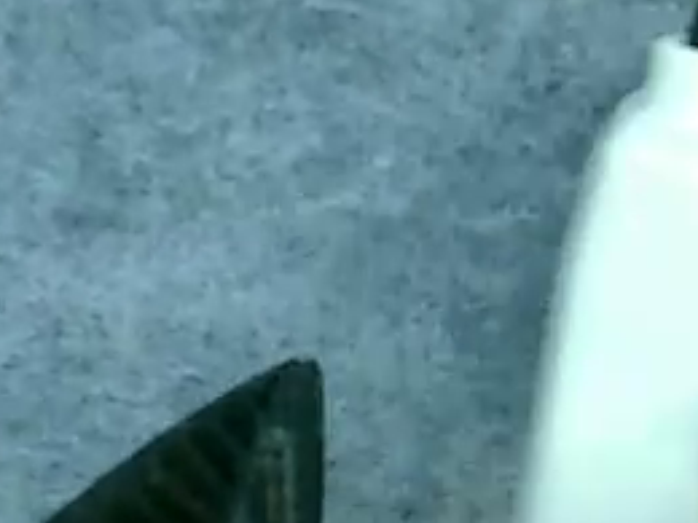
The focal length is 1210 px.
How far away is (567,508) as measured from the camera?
0.138 m

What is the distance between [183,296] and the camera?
150mm

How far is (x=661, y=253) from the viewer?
0.411 feet

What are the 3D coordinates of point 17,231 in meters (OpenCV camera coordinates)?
(-0.039, -0.004, 0.147)

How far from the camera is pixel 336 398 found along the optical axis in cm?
15.6

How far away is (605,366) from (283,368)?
3.5 centimetres

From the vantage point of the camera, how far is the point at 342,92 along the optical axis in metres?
0.137

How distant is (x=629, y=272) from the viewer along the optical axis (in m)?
0.127

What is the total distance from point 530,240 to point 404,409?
29mm

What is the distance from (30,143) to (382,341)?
48 millimetres

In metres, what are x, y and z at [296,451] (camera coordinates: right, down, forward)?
(-0.005, 0.018, 0.118)

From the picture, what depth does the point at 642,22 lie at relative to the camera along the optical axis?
5.15 inches

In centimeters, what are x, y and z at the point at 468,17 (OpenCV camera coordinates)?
(1.3, -2.7, 13.1)

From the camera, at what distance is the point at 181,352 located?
0.154m

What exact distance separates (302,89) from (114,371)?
0.148 feet

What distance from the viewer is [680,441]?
132 mm
